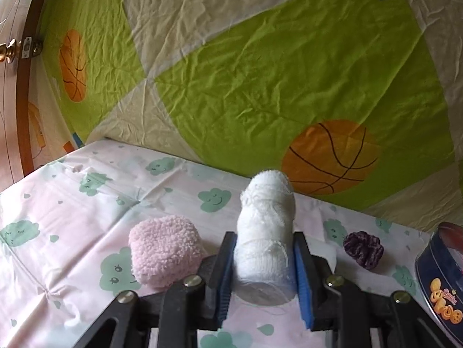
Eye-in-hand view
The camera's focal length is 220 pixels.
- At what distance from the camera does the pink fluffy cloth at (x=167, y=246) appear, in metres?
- About 0.173 m
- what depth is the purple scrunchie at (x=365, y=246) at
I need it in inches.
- About 10.5 in
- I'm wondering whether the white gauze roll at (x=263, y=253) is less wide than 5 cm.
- Yes
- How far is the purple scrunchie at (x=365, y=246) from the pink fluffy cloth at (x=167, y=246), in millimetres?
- About 237 mm
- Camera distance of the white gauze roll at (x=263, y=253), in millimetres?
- About 96 mm
